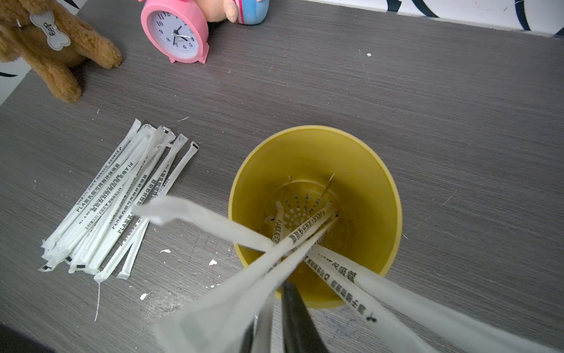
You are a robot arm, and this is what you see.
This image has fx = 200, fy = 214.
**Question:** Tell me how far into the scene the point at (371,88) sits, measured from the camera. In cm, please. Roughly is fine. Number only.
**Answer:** 34

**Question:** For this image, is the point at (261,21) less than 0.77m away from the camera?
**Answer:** yes

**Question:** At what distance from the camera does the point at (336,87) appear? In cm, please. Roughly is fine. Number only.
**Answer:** 34

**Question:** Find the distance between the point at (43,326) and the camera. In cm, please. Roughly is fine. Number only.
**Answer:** 28

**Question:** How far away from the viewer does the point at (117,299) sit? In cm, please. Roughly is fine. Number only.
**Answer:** 28

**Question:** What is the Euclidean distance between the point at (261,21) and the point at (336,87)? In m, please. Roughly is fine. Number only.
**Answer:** 0.21

